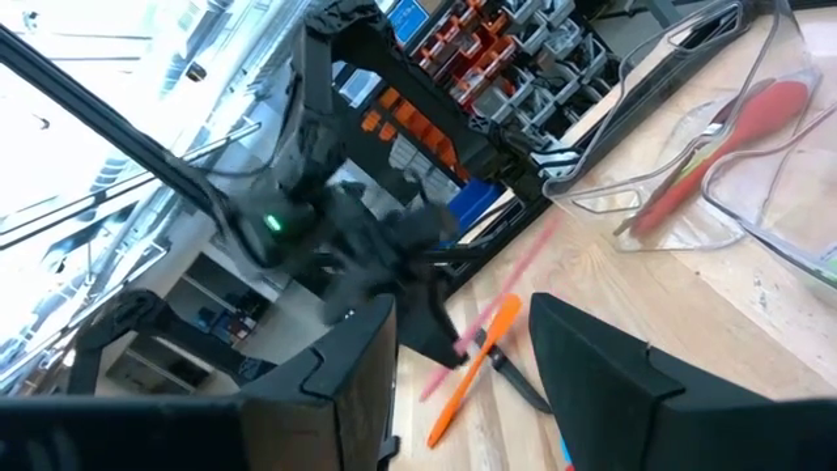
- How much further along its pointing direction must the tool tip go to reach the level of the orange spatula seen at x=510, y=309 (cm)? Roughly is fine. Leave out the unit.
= 36
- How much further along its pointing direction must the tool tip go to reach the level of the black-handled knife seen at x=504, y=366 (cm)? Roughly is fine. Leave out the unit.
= 30
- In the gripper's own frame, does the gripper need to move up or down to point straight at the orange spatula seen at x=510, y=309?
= down
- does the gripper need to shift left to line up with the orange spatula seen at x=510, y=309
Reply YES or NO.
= NO
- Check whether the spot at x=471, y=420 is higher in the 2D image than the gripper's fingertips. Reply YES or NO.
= NO
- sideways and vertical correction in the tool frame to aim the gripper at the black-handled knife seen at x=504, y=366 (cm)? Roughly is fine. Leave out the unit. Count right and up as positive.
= +8, -25
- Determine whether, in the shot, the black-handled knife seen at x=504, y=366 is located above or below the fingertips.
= below
